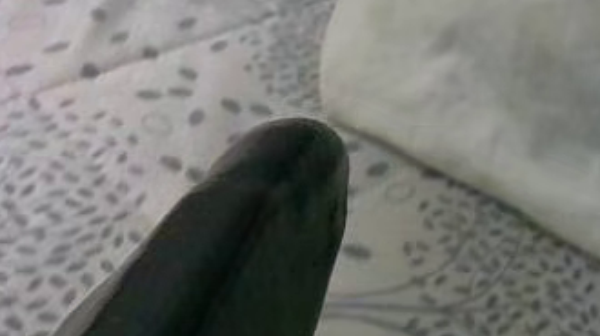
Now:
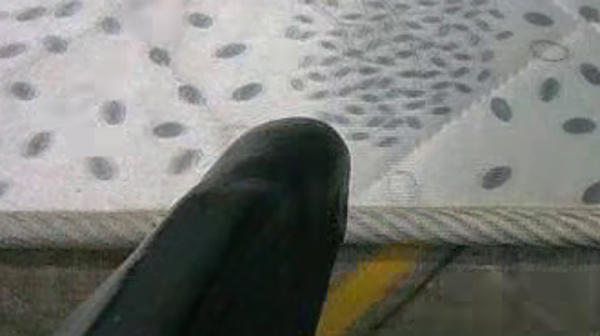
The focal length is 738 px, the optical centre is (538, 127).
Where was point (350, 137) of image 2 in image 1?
out of view
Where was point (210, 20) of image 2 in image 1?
out of view
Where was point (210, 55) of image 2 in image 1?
out of view
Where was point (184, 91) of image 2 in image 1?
out of view
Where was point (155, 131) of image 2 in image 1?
out of view
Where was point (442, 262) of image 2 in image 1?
out of view
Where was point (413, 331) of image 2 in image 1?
out of view
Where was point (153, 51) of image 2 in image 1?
out of view
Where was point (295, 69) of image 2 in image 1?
out of view
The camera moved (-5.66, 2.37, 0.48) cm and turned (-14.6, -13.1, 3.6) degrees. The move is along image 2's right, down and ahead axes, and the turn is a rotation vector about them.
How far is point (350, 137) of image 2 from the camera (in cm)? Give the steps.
Same point in image 1: out of view, so can't triangulate
Depth: about 20.1 cm
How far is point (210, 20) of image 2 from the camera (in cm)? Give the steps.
Same point in image 1: out of view, so can't triangulate
Depth: about 22.4 cm
